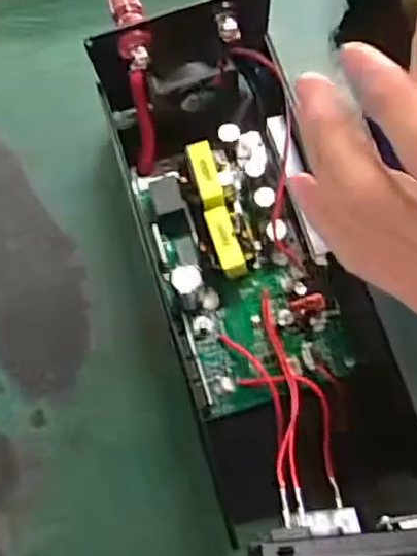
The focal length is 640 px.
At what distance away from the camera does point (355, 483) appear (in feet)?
1.100

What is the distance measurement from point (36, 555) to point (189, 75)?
0.870 feet

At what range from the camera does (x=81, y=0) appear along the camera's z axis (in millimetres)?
411

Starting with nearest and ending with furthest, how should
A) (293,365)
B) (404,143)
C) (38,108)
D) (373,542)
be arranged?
(404,143), (373,542), (293,365), (38,108)

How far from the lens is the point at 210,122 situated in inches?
15.10

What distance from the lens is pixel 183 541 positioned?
35.0 centimetres

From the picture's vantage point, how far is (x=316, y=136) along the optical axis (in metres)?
0.220

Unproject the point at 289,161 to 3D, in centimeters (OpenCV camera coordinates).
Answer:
(4.2, -6.1, 32.8)

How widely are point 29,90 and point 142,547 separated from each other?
0.921ft

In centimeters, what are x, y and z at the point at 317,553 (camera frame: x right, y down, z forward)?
(4.3, 10.7, 25.6)

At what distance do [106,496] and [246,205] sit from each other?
180mm

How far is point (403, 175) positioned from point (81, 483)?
247 mm

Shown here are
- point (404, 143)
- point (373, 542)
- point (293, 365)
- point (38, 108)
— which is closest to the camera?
point (404, 143)

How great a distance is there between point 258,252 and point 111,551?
17.9cm

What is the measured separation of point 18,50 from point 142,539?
307mm

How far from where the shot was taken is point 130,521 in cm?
35.3

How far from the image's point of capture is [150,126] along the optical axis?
376mm

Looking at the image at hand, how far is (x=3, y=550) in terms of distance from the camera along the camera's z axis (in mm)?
343

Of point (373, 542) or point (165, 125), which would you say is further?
point (165, 125)

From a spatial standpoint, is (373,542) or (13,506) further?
(13,506)

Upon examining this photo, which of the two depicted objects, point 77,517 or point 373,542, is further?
point 77,517

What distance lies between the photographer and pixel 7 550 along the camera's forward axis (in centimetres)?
34.3

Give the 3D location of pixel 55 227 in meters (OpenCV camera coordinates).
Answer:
(-0.092, -0.031, 0.379)
